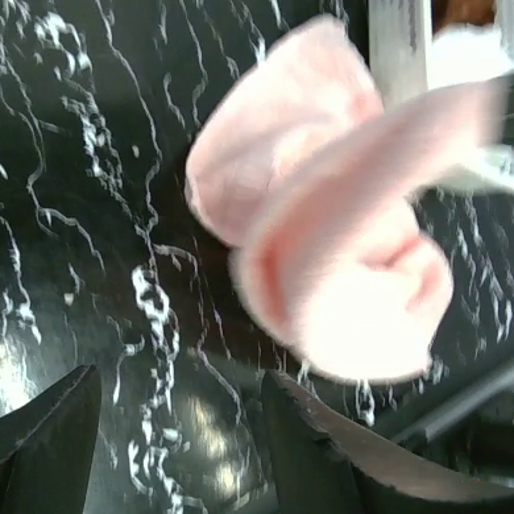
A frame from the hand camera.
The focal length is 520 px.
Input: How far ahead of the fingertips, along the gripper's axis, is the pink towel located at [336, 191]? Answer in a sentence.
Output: Along where the gripper points, the separation between its tips and the pink towel located at [336, 191] is 4.9 inches.
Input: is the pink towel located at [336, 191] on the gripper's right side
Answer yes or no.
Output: Yes
